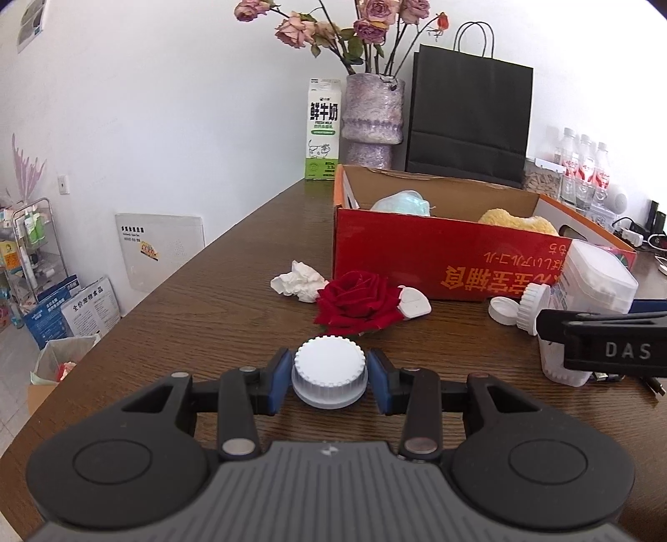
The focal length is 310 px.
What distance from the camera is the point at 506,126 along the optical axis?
1.674 feet

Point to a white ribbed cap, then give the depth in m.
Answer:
(330,369), 0.143 m

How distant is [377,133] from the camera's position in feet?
1.883

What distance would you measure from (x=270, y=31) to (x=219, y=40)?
15.4 cm

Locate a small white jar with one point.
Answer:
[530,307]

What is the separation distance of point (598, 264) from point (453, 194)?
0.306 meters

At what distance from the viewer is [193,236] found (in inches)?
36.31

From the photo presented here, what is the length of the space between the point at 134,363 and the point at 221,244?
19.3 centimetres

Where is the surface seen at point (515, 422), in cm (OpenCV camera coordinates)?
(4.5, 3.5, 6.0)

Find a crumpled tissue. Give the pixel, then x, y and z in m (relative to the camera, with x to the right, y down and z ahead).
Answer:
(297, 286), at (-0.025, 0.006, 0.235)

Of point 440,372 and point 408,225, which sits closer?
point 440,372

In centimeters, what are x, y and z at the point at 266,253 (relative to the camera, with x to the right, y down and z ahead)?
(-6.7, -2.6, 31.7)

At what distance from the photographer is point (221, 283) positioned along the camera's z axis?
259 mm

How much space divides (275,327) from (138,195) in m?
0.981

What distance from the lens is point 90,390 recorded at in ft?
0.457

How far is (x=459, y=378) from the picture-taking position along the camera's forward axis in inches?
6.77

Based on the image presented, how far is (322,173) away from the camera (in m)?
0.660

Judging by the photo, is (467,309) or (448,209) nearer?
(467,309)

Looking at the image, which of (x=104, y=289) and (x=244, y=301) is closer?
(x=244, y=301)

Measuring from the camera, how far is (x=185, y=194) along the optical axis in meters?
0.862
